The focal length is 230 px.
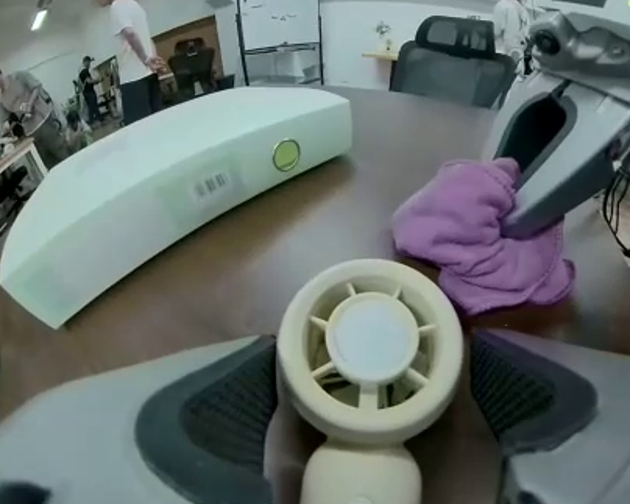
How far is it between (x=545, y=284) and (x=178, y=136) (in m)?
0.298

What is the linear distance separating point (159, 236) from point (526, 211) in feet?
0.787

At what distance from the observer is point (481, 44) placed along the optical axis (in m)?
0.560

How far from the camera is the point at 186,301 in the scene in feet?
0.504

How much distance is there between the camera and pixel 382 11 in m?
1.732

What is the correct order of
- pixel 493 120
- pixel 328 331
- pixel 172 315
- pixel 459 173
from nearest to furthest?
pixel 328 331
pixel 459 173
pixel 172 315
pixel 493 120

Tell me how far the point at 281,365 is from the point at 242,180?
0.154 metres

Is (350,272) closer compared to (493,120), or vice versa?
(350,272)

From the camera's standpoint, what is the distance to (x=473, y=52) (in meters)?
0.598

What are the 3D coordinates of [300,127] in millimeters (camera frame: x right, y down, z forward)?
(-17, -111, 196)

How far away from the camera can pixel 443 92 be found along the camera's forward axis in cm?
74.3

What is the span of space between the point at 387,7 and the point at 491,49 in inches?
85.90

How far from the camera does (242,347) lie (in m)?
0.079

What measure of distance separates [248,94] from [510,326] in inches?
14.79

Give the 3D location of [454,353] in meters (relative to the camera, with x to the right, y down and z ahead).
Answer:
(0.046, 0.037, 0.070)

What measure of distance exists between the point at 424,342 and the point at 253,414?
0.065 metres

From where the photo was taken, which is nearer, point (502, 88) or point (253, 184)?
point (253, 184)

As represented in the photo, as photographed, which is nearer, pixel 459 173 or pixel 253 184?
pixel 459 173

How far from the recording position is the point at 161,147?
0.173 metres

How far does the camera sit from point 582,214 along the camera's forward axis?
14.8cm

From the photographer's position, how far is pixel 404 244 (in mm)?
140

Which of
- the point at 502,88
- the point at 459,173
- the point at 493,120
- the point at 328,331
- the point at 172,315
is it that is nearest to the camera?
the point at 328,331

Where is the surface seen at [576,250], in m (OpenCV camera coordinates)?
(0.219, 0.007, 0.126)
